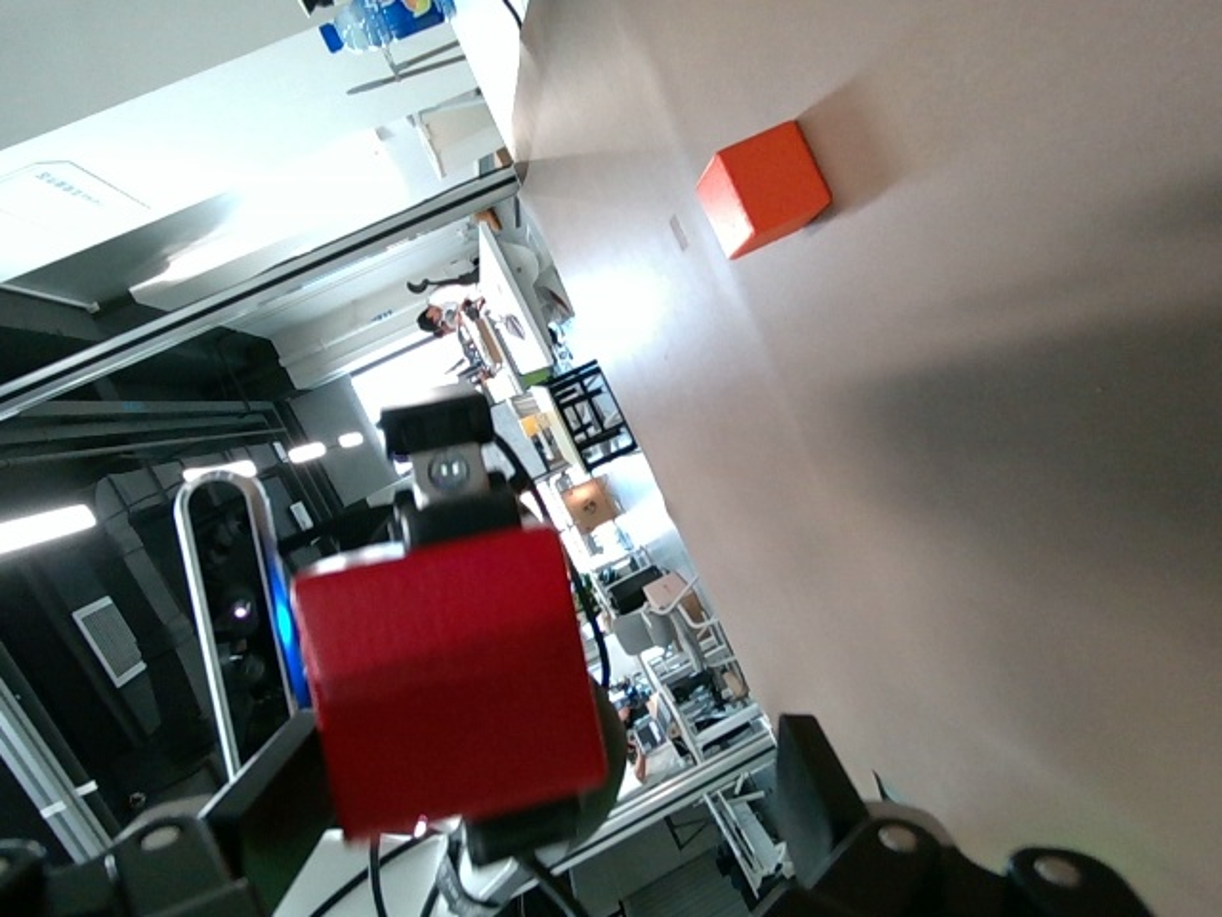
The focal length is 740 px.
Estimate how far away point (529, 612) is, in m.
0.146
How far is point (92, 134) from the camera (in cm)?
224.2
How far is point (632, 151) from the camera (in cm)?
64.9
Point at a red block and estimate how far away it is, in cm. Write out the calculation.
Position in the image: (760, 190)
Opposite edges: (708, 214), (817, 163)
Span in the image = √((817 - 708)² + (214 - 163)²) = 120 px
Real span ≈ 6.3 cm
Distance from the camera = focal length · real span / span in the image = 740 · 6.3 / 120 = 38.9 cm
